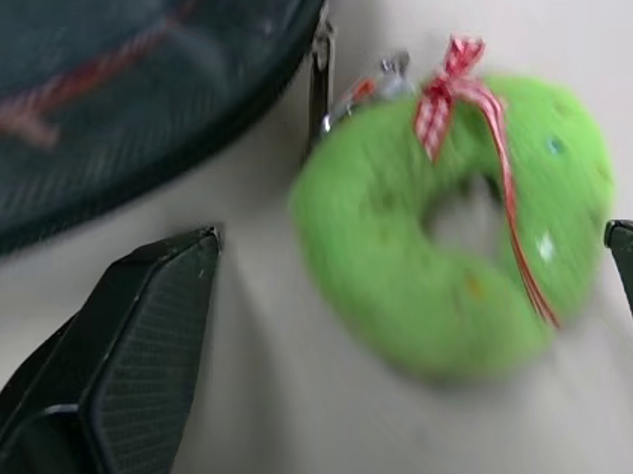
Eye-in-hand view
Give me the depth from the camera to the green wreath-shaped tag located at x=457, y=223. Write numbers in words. Four inches.
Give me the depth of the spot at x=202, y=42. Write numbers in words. Four inches.
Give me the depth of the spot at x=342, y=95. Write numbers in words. Five inches.
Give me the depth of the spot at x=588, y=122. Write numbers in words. Four inches.
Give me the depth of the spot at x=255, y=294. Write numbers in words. Four inches.
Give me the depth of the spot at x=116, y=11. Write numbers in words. Four inches.
